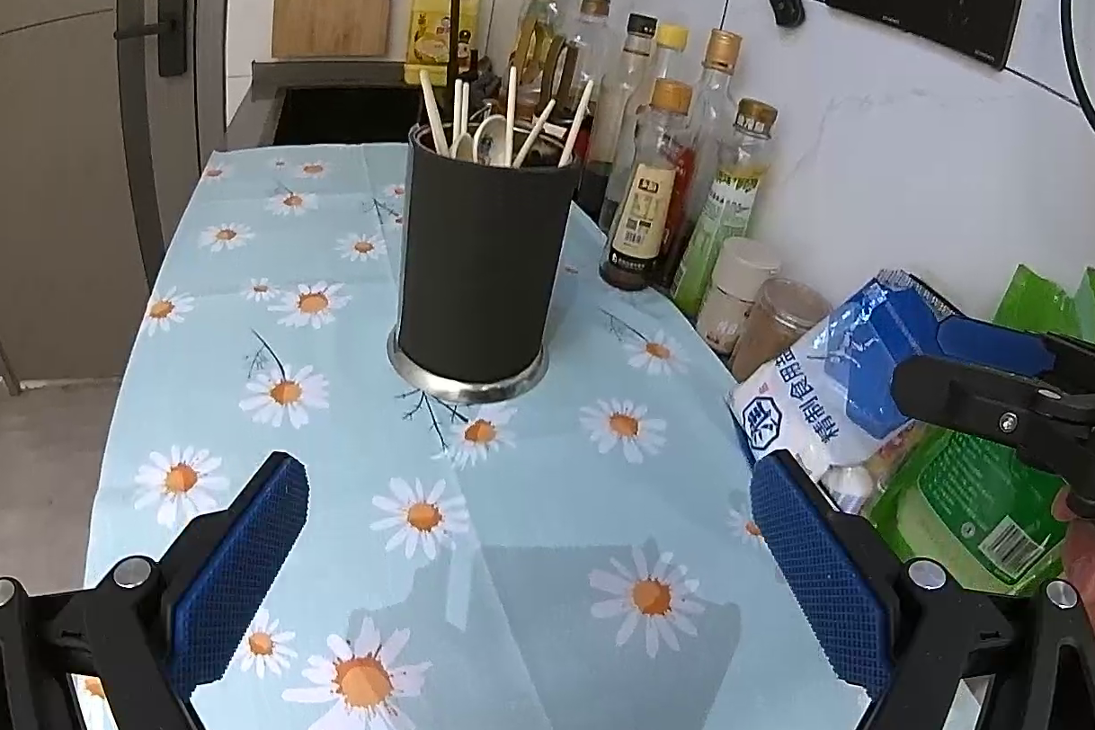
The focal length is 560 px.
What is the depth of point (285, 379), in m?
0.359
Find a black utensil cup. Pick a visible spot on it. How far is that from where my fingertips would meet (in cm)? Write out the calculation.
Where the fingertips would meet: pixel (532, 448), depth: about 13.1 cm
Black utensil cup: pixel (483, 227), depth: about 31.3 cm
Forward = object depth - fingertip depth = 31.3 - 13.1 = 18.2 cm
Right of the fingertips: about -2.9 cm
Down from the fingertips: about -7.8 cm
Total distance = sqrt(forward^2 + right^2 + down^2) = sqrt(18.2^2 + (-2.9)^2 + (-7.8)^2) = 20.0 cm
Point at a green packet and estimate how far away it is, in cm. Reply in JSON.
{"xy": [962, 502], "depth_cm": 25.2}
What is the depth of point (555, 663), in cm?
23.0
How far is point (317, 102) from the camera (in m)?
1.054
